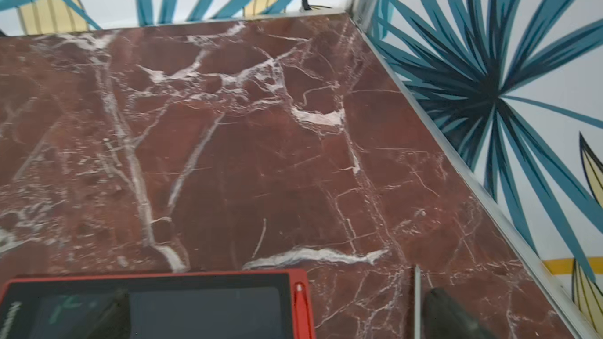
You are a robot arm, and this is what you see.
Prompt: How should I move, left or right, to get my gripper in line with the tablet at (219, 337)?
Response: The tablet at (219, 337)? left.

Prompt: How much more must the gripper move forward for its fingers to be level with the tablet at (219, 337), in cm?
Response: The tablet at (219, 337) is 6.7 cm ahead.

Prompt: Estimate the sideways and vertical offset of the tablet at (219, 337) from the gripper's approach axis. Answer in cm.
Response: Move 4.1 cm left and 12.9 cm down.

